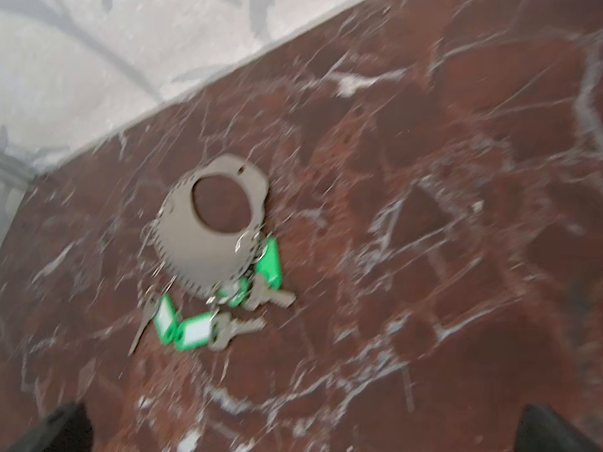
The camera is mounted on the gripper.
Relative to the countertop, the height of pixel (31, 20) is 17 cm.
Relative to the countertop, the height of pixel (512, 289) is 0 cm.
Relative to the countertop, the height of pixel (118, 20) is 11 cm.
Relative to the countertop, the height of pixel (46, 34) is 14 cm.
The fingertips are 16 cm off the countertop.
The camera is 25 cm above the countertop.
